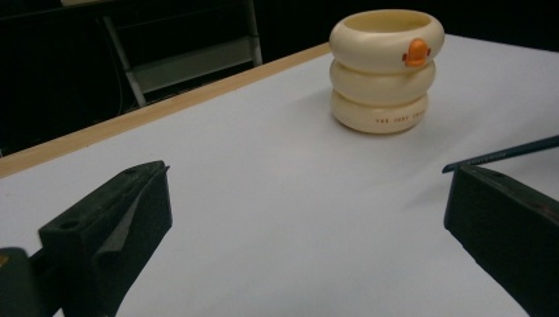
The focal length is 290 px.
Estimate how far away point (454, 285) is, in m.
0.169
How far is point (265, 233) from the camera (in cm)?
21.3
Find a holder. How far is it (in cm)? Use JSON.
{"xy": [384, 70], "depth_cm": 24.7}
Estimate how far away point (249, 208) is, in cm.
23.4
